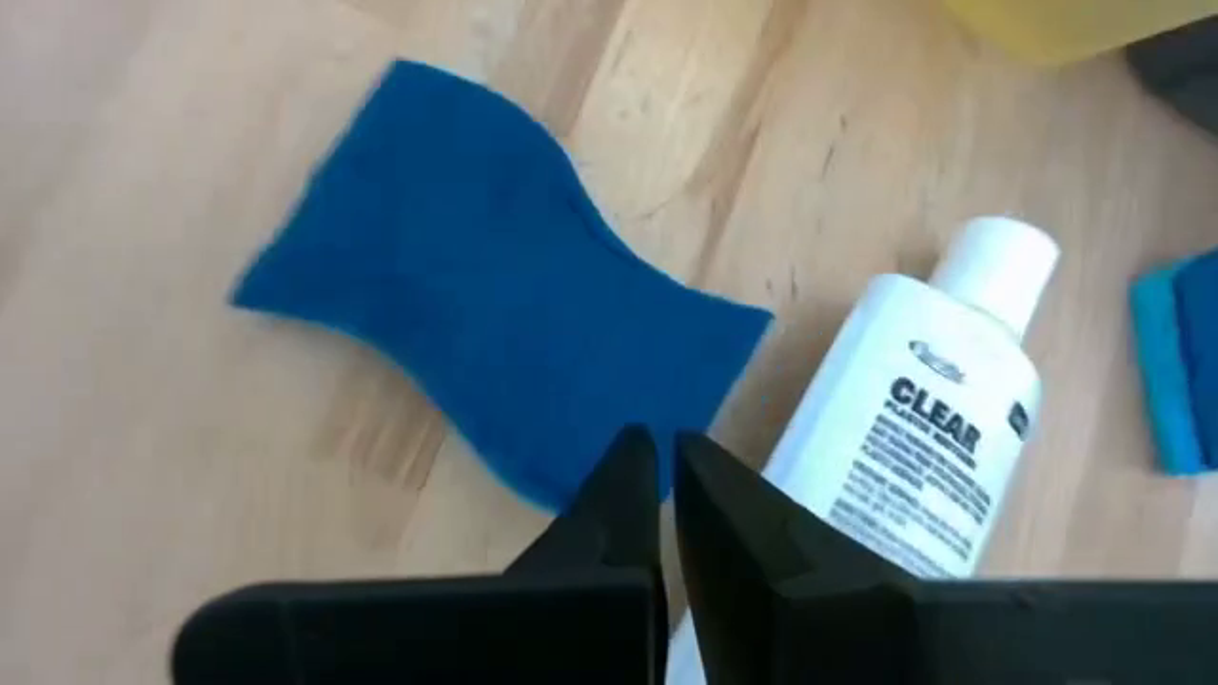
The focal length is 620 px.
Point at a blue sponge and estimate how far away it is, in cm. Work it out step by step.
Pixel: (478, 352)
Edges: (318, 167), (706, 426)
Size in pixels = √((706 − 318)² + (426 − 167)²) = 467 px
Real size ≈ 10.9 cm
Distance from the camera = focal length × real size ÷ size in pixels = 620 × 10.9 ÷ 467 = 14.5 cm
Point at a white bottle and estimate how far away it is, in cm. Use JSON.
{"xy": [923, 448], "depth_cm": 13.6}
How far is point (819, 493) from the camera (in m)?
0.134
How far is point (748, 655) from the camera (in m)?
0.066
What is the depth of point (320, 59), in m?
0.143
